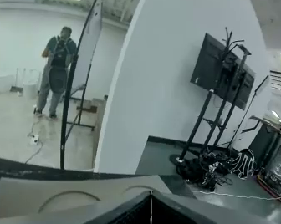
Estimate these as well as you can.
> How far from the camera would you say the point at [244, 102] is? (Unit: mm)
1613 millimeters
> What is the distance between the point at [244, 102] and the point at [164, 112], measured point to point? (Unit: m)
1.315 meters
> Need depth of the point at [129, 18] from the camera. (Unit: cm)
281.2 centimeters
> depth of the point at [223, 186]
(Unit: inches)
46.2 inches
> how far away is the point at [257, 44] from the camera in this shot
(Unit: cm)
167.8 centimeters
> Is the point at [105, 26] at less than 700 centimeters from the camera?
yes
